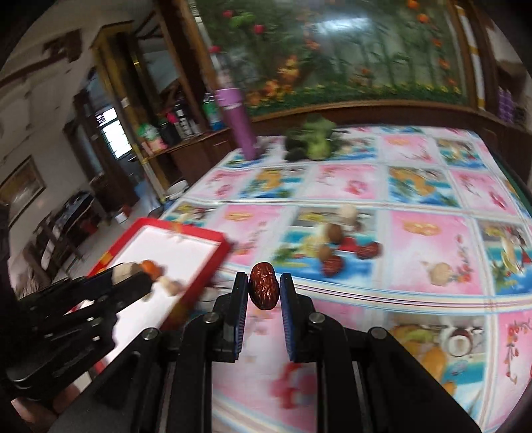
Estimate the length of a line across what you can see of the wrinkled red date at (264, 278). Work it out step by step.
Actual span ≈ 2.9 cm
Endpoints: (264, 262), (264, 310)
Span in the image = 310 - 262 = 48 px
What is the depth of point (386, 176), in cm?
30.2
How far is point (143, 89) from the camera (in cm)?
150.7
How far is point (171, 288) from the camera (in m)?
0.237
